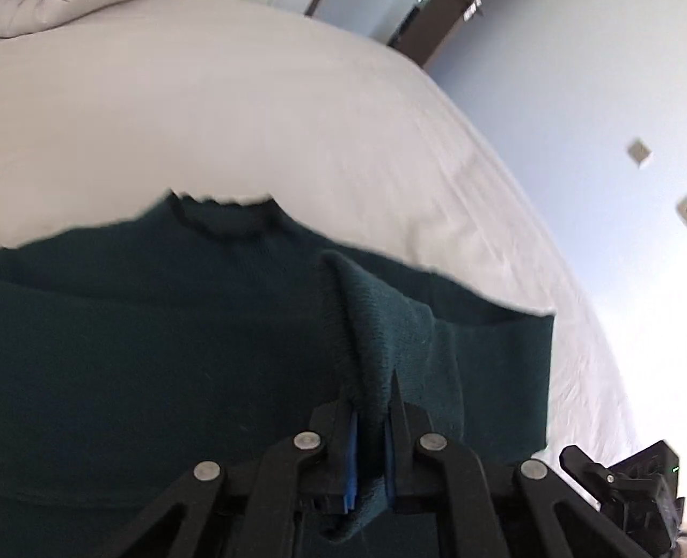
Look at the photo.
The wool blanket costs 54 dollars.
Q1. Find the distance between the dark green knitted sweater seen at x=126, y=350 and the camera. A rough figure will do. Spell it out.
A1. six inches

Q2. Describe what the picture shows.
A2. A black gripper pinches a fold of a dark green knitted garment laid out on a white, sheet-covered surface that looks like a bed.

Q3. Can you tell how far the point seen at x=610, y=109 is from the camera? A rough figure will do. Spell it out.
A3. thirty-four inches

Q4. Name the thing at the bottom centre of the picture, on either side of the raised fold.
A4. It is a black two-fingered gripper.

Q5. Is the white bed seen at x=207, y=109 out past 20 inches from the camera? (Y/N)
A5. N

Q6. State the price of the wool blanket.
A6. The wool blanket costs 54 dollars.

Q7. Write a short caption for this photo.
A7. Gripper pinching dark green fabric

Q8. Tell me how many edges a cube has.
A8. A cube has 12 edges.

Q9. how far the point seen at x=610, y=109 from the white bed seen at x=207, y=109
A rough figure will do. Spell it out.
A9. fifty-seven inches

